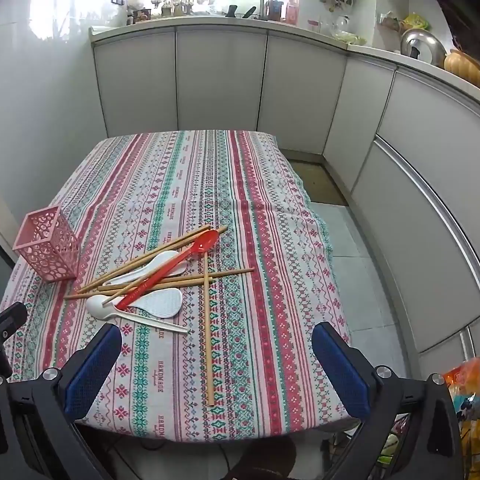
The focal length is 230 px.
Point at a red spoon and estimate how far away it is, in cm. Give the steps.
Location: (203, 244)
Endpoints: (120, 309), (218, 231)
Size in pixels = sqrt((218 - 120)^2 + (309 - 231)^2) = 125 px
Real size ≈ 18.9 cm
Depth = focal length * real size / size in pixels = 230 * 18.9 / 125 = 34.8 cm
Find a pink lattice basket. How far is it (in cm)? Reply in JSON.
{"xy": [45, 240], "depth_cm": 23.9}
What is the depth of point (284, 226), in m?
0.405
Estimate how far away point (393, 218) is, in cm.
61.3
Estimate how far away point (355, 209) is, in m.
0.865
